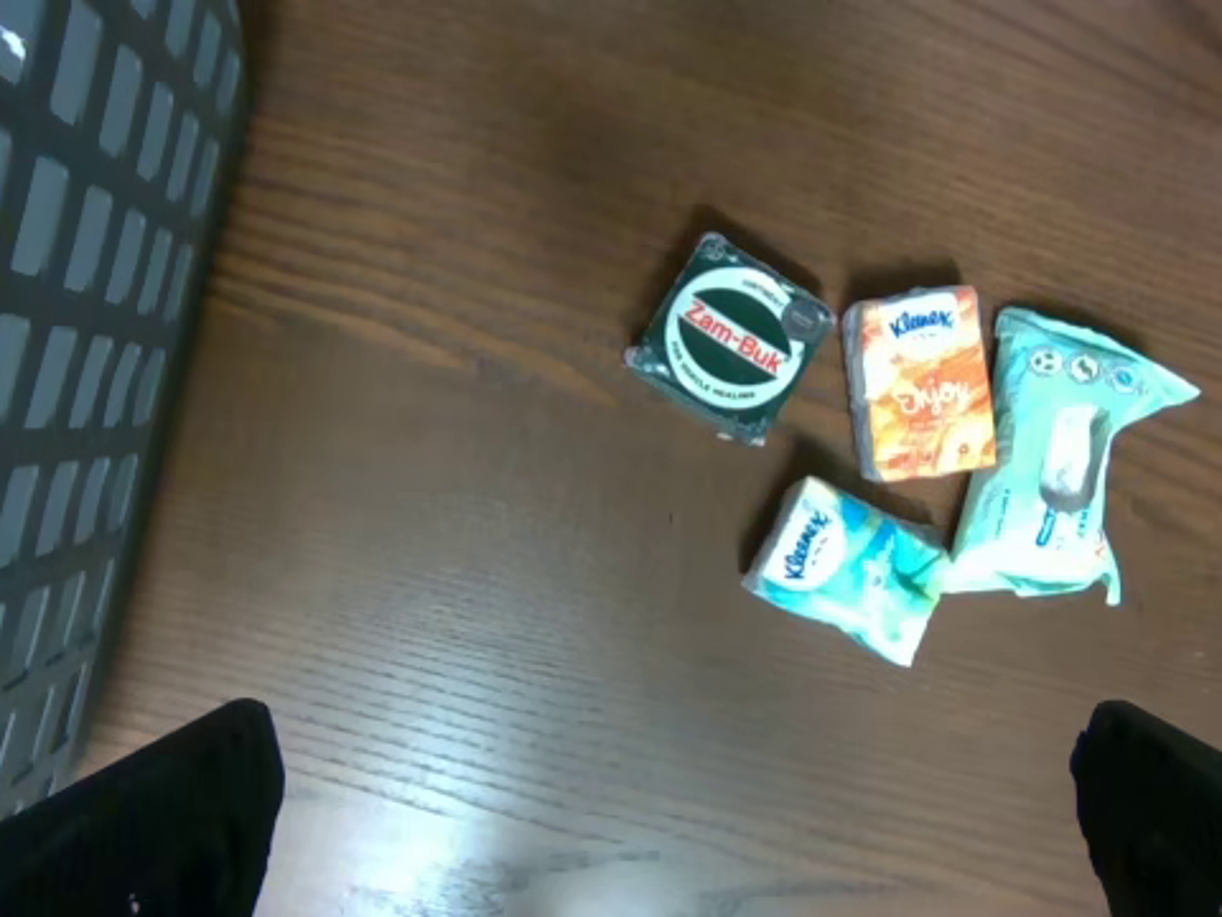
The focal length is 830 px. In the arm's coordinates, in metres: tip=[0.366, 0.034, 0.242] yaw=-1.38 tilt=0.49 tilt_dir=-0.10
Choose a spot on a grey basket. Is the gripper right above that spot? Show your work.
Grey basket: pixel (49, 110)
Going straight down, the gripper lands at: (574, 550)
Error right in the picture: about -0.122 m
Error up in the picture: about 0.111 m
Picture right, in the arm's axes = (cos(yaw), sin(yaw)) = (cos(-1.38), sin(-1.38)) = (0.190, -0.982)
Picture up, in the arm's axes = (-sin(yaw), cos(yaw)) = (0.982, 0.190)
Move = error right * picture right + error up * picture up = -0.122 * (0.190, -0.982) + 0.111 * (0.982, 0.190) = (0.086, 0.141) m
New position = tip + move = (0.366, 0.034) + (0.086, 0.141) = (0.452, 0.175) m
Length of the move = sqrt(0.086^2 + 0.141^2) = 0.165 m
Lined up (within 0.02 m)? 0.165 >= 0.02, so no
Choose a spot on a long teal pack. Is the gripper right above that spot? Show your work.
Long teal pack: pixel (1080, 385)
Going straight down, the gripper lands at: (574, 550)
Error right in the picture: about 0.202 m
Error up in the picture: about 0.069 m
Picture right, in the arm's axes = (cos(yaw), sin(yaw)) = (cos(-1.38), sin(-1.38)) = (0.190, -0.982)
Picture up, in the arm's axes = (-sin(yaw), cos(yaw)) = (0.982, 0.190)
Move = error right * picture right + error up * picture up = 0.202 * (0.190, -0.982) + 0.069 * (0.982, 0.190) = (0.106, -0.185) m
New position = tip + move = (0.366, 0.034) + (0.106, -0.185) = (0.472, -0.151) m
Length of the move = sqrt(0.106^2 + (-0.185)^2) = 0.213 m
Lined up (within 0.02 m)? 0.213 >= 0.02, so no
